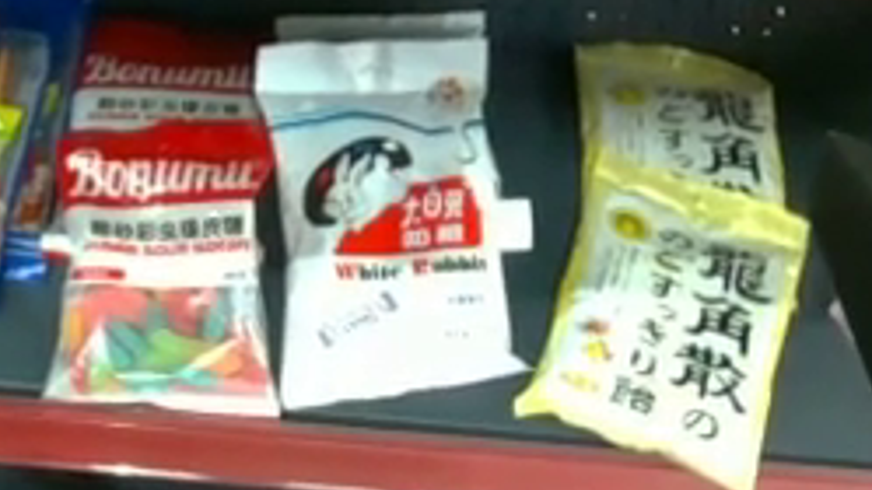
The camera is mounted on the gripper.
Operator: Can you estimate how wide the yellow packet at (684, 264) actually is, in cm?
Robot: 12.4 cm
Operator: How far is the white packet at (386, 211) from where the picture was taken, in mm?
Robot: 660 mm
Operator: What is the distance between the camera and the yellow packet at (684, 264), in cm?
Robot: 68.3 cm
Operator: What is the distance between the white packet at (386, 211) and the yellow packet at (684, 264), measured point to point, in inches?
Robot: 7.2 in
